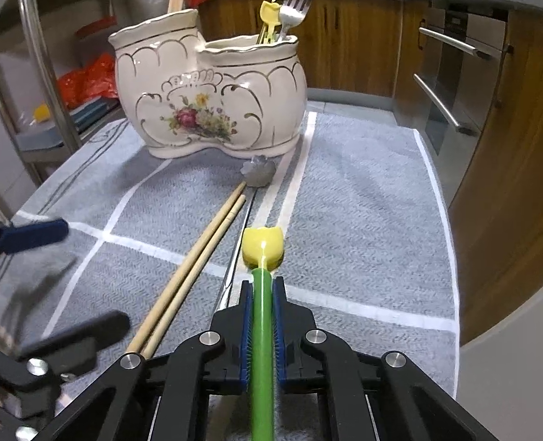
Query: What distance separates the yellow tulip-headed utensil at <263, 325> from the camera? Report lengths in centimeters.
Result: 10.6 cm
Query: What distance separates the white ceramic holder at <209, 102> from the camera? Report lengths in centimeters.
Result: 18.0 cm
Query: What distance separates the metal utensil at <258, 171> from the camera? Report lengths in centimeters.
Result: 18.7 cm
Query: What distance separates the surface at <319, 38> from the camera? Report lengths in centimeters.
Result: 120.3 cm
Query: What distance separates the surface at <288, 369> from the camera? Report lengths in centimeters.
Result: 6.9 cm
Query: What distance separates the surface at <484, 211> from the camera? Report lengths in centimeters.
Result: 42.0 cm
